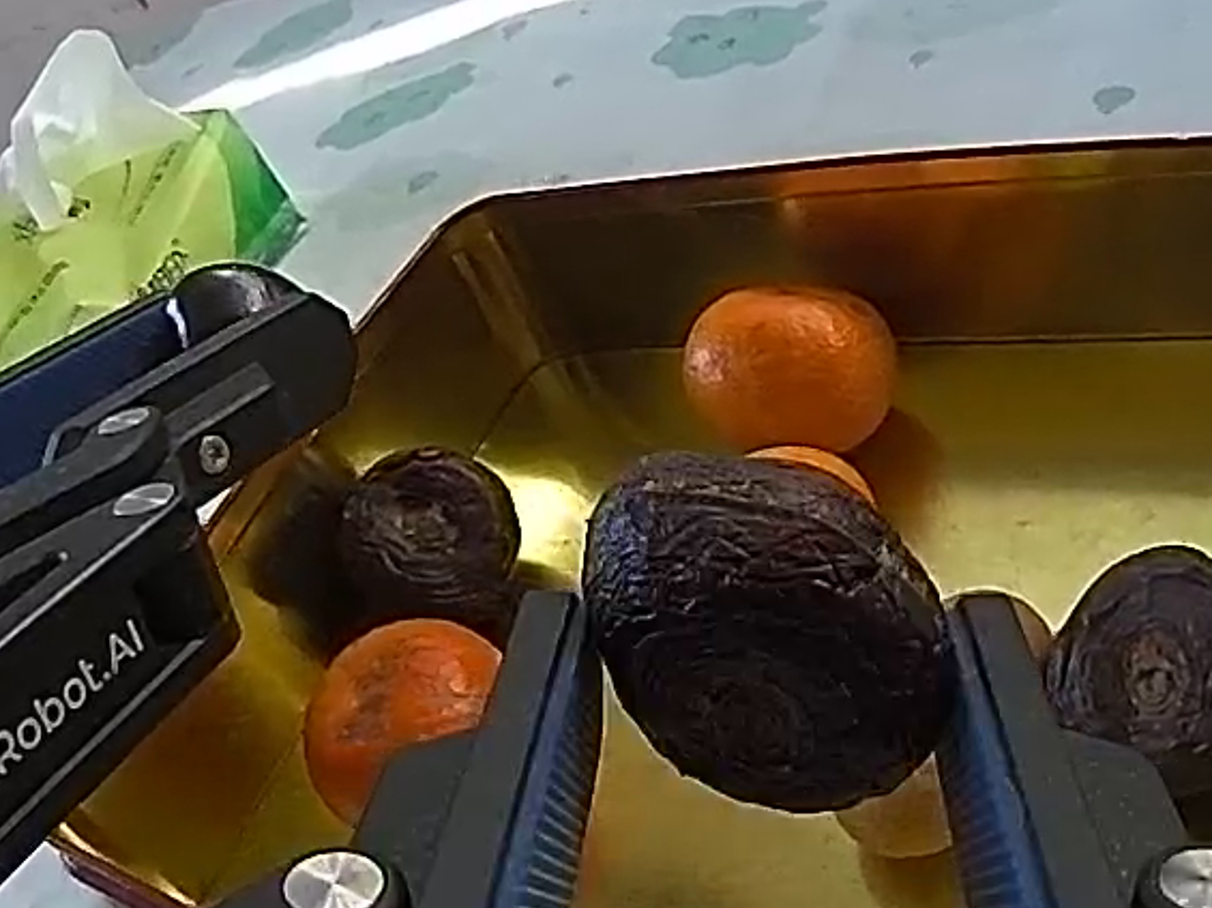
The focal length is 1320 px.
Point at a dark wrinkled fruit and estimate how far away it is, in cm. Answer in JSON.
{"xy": [773, 642], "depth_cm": 10.8}
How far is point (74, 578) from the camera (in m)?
0.109
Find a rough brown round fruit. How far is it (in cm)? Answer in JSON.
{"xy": [427, 526], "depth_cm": 25.8}
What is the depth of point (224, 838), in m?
0.232
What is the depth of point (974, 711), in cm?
10.0
